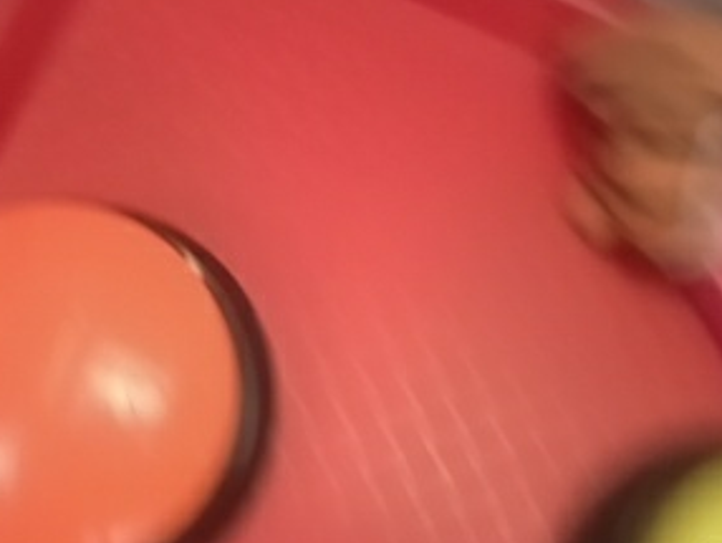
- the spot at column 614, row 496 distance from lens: 0.194 meters
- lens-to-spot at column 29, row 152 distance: 0.205 meters
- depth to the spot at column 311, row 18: 0.223 meters
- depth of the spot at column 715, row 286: 0.204 meters
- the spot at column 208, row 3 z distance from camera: 0.221 meters
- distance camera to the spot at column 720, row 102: 0.194 meters
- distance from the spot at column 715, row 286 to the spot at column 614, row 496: 0.057 meters
